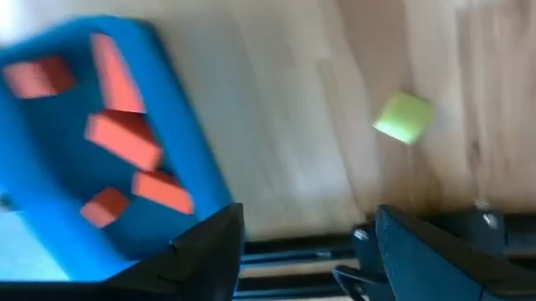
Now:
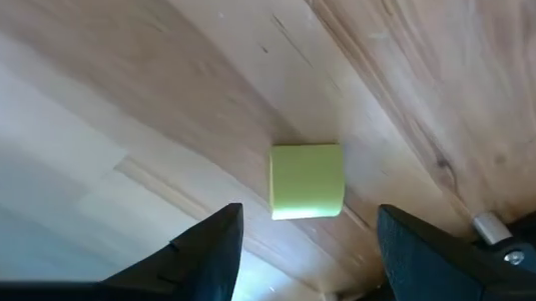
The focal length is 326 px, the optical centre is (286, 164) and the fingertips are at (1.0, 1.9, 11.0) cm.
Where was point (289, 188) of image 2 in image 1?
[391, 115]
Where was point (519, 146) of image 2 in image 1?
[520, 158]
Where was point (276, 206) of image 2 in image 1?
[380, 120]
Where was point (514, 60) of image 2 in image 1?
[535, 103]
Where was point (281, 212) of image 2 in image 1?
[380, 124]
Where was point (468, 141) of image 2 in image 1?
[495, 139]
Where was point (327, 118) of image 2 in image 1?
[434, 86]
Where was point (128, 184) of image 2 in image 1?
[315, 80]
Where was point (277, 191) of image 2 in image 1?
[385, 114]
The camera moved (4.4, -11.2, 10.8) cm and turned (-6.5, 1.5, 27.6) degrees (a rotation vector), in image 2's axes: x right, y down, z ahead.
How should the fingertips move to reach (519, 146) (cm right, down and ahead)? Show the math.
Match in image 1: (520, 158)
Lens distortion: small
Corrected for the turn = (520, 158) rotated by (6.5, -1.5, -27.6) degrees = (476, 15)
Shift in y = 15 - 146 = -131 px
Pixels from centre = 15 - 164 = -149 px
Depth = (focal length * move down - pixels from centre * move ahead) / shift = (326 * (-11.2) - (-149) * 10.8) / (-131) = (-3651.2 - (-1609.2)) / (-131) = -2042 / (-131) = 15.6 cm
Right of the camera ≈ 11.3 cm
Down from the camera ≈ -0.9 cm
Offset = (right, down, depth) - fingertips = (11.3, -0.9, 15.6) - (1.0, 1.9, 11.0) = (10.3, -2.8, 4.6) cm
Would closing now pinch that exact spot? no
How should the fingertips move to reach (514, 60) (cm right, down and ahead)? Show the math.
Match in image 1: (535, 103)
Lens distortion: small
Corrected for the turn = (535, 103) rotated by (6.5, -1.5, -27.6) degrees = (467, -45)
Shift in y = -45 - 60 = -105 px
Pixels from centre = -45 - 164 = -209 px
Depth = (focal length * move down - pixels from centre * move ahead) / shift = (326 * (-11.2) - (-209) * 10.8) / (-105) = (-3651.2 - (-2257.2)) / (-105) = -1394 / (-105) = 13.3 cm
Right of the camera ≈ 9.5 cm
Down from the camera ≈ -4.3 cm
Offset = (right, down, depth) - fingertips = (9.5, -4.3, 13.3) - (1.0, 1.9, 11.0) = (8.5, -6.2, 2.3) cm
Would closing now pinch that exact spot? no
